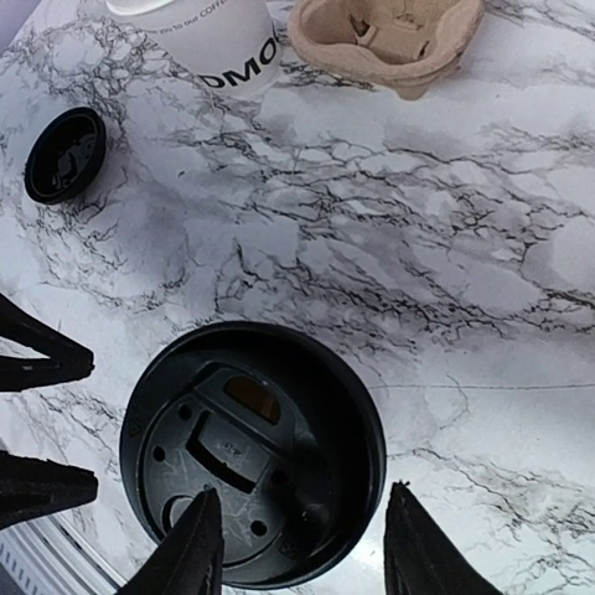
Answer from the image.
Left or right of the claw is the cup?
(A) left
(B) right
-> (A) left
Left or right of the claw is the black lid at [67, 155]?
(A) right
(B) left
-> (B) left
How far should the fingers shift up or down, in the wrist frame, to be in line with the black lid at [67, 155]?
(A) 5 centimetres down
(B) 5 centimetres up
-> (B) 5 centimetres up
